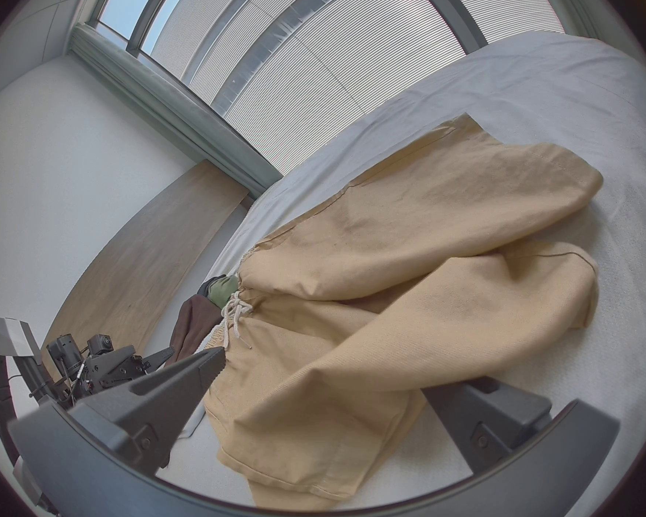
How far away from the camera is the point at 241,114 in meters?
0.948

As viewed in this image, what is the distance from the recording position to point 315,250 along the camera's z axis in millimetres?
257

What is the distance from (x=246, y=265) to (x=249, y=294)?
0.050m

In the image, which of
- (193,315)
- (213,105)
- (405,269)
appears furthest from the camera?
(213,105)

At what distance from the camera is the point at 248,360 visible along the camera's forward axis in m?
0.222

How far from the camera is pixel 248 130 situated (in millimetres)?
1023

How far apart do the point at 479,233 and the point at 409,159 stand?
0.577ft

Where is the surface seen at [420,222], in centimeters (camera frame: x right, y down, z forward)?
(8.2, -3.0, 14.8)

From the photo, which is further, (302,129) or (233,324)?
(302,129)

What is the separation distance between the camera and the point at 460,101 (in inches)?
9.95

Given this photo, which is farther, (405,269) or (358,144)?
(358,144)

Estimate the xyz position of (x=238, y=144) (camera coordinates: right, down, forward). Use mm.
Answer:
(-512, -693, 988)

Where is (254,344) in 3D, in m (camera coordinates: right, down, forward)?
(-0.089, 0.114, 0.231)

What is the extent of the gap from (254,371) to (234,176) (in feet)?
4.147

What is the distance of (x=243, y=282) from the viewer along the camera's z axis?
25.2cm

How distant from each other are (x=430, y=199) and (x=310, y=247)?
0.168 metres

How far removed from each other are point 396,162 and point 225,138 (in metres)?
1.148

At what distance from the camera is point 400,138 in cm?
32.1

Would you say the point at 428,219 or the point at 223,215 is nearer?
the point at 428,219

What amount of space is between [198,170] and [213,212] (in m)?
0.334

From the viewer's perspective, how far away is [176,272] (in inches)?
29.42

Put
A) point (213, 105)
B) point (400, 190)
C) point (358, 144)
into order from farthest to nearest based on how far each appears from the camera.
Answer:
point (213, 105), point (358, 144), point (400, 190)

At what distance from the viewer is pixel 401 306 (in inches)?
3.74
